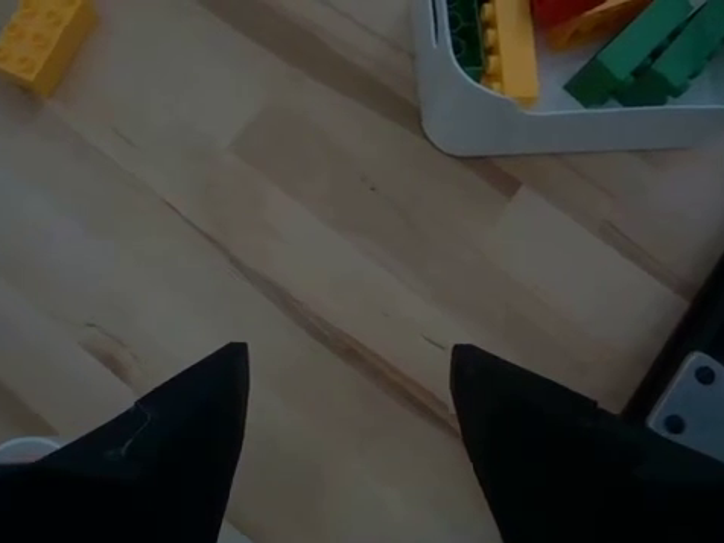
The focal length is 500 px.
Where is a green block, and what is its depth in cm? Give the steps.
Position in the image: (604, 75)
Edge pixels: (618, 37), (643, 62)
Size in pixels = √((643 - 618)² + (62 - 37)²) = 35 px
Actual size ≈ 2.0 cm
Distance from the camera = focal length · actual size / size in pixels = 500 · 2.0 / 35 = 28.6 cm
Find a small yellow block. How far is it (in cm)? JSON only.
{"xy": [50, 25], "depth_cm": 28.3}
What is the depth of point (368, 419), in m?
0.27
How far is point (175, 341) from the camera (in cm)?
27.2
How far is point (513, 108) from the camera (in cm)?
22.7
